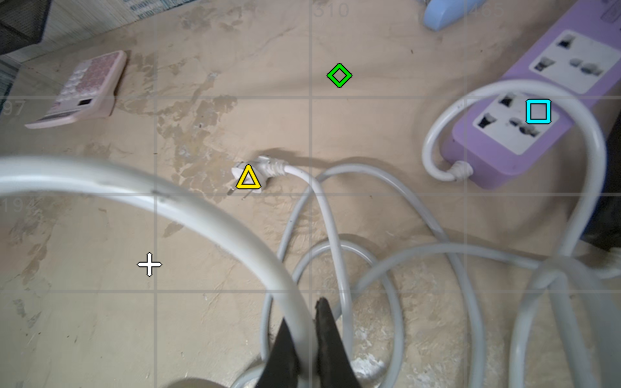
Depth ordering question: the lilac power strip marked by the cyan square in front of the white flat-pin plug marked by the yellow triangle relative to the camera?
Yep.
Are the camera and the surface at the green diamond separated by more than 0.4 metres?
Nope.
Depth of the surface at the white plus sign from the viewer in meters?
0.251 metres.
